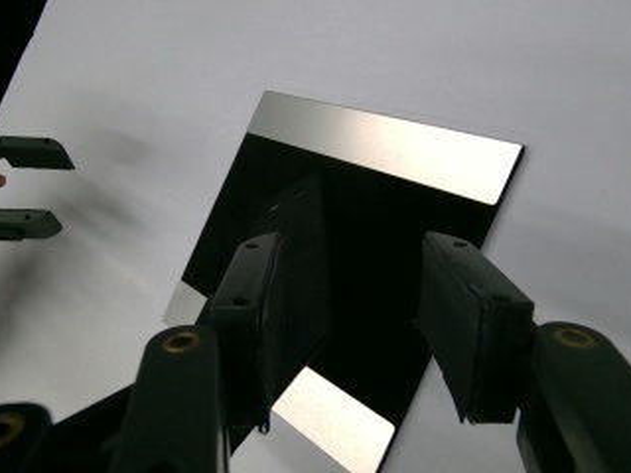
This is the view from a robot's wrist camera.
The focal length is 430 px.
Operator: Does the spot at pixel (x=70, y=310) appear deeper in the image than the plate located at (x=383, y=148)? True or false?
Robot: True
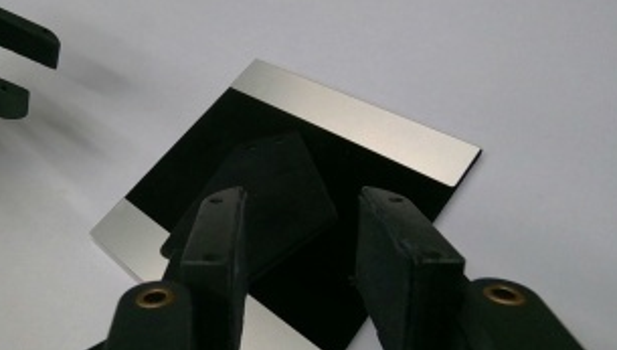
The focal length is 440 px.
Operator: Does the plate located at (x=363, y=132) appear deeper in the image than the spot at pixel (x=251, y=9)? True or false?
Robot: False
